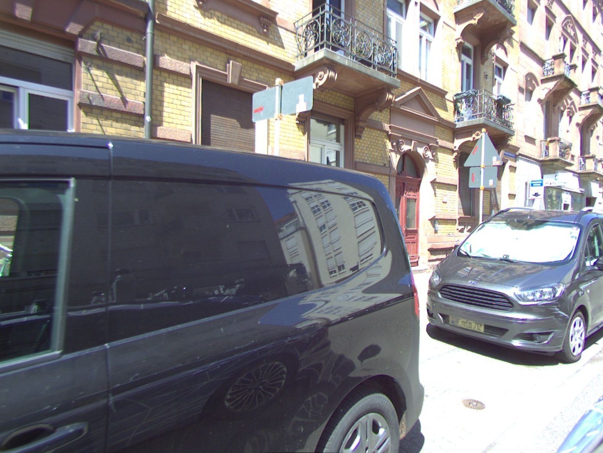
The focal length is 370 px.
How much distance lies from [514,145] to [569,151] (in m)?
4.88

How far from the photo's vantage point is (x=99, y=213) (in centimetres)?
115

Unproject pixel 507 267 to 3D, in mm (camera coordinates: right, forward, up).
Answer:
(2251, 4088, -430)

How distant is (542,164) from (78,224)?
19.6 metres

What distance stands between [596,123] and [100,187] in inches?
1150

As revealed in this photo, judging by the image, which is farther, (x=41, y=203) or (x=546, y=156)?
(x=546, y=156)

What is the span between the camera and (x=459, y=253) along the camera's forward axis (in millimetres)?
4845

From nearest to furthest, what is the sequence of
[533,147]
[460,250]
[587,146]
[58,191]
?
[58,191], [460,250], [533,147], [587,146]

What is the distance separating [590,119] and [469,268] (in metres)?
23.4

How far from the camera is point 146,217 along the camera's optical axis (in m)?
1.26

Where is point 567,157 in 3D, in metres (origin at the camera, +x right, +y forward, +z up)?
(11.86, 16.63, 2.97)

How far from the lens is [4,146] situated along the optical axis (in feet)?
3.39

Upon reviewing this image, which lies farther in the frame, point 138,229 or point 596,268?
point 596,268

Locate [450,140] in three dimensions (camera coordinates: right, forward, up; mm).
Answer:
(4618, 11595, 2577)

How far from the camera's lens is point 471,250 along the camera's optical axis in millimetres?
4975

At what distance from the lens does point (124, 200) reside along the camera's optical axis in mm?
1201

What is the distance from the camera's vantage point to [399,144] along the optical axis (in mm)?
10012

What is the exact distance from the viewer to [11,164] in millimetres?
1056

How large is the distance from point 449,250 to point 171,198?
458 centimetres

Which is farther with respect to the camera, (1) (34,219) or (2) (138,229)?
(2) (138,229)

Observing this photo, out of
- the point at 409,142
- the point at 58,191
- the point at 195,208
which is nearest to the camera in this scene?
the point at 58,191

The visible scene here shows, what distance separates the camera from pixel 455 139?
1152 cm

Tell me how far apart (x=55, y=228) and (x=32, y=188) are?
0.13 m
